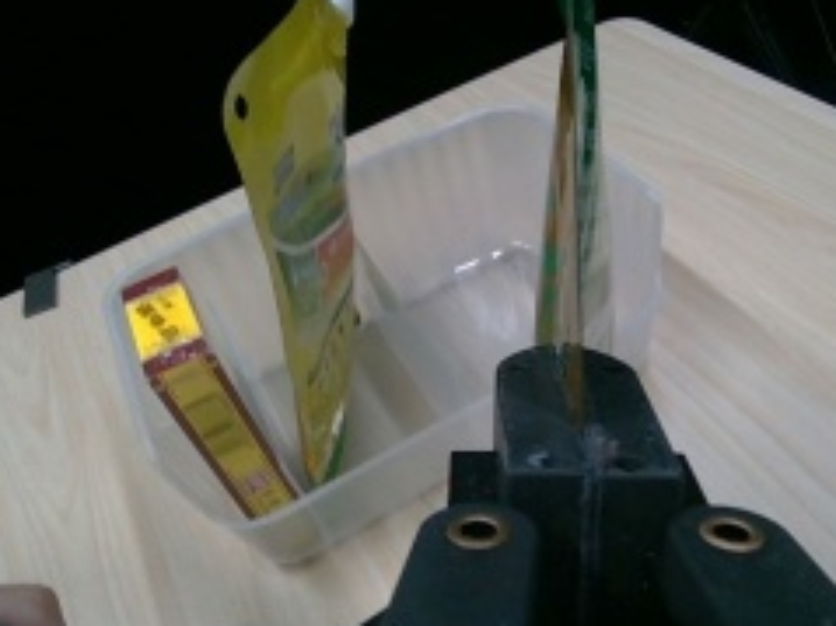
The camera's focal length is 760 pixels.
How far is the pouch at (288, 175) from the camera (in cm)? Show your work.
Actual size ≈ 14.6 cm
Edges: (285, 19), (295, 425)
Apparent size = √((295 − 285)² + (425 − 19)²) = 406 px
Distance from the camera = focal length × actual size / apparent size = 760 × 14.6 / 406 = 27.3 cm
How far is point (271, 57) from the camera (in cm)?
22.3
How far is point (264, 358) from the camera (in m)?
0.422
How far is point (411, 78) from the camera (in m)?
1.066
